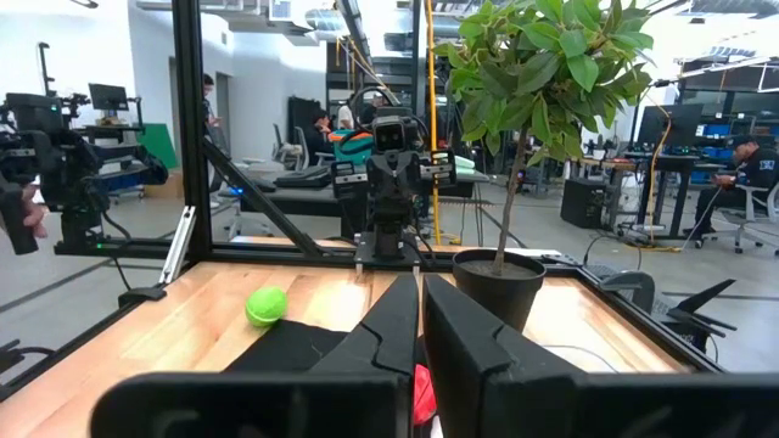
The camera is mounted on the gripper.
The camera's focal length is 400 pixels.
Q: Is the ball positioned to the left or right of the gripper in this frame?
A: left
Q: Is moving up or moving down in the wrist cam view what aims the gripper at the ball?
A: down
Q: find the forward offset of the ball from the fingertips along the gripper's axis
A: 34.8cm
